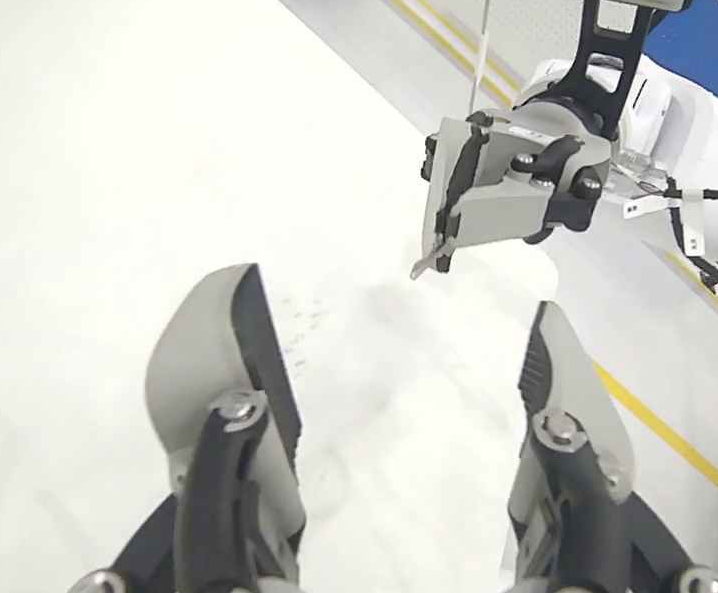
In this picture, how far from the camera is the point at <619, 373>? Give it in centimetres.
191.0 cm
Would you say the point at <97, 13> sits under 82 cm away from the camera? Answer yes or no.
Yes
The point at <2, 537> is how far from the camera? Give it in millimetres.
220 mm
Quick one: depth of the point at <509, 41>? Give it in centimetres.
287.1 cm
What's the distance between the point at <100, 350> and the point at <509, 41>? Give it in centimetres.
322.1 cm
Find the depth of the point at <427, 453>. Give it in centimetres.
36.6 cm
